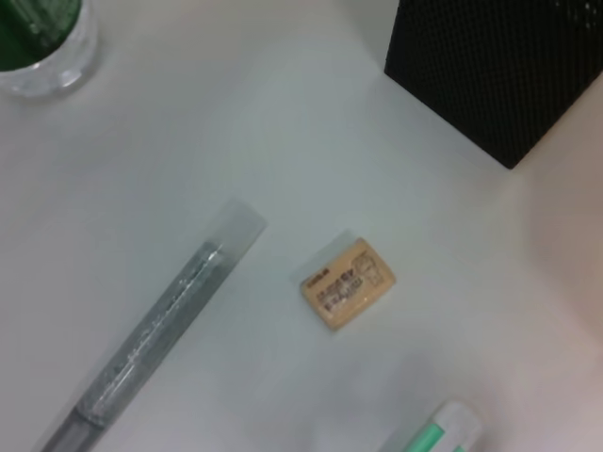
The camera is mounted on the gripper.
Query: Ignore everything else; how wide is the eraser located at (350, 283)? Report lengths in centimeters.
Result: About 2 centimeters.
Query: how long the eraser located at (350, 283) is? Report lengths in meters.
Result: About 0.03 meters.
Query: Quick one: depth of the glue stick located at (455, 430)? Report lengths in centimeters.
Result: About 21 centimeters.
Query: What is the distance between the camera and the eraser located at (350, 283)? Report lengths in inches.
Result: About 9 inches.
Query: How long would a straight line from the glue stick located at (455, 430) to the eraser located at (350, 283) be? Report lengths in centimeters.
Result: About 6 centimeters.
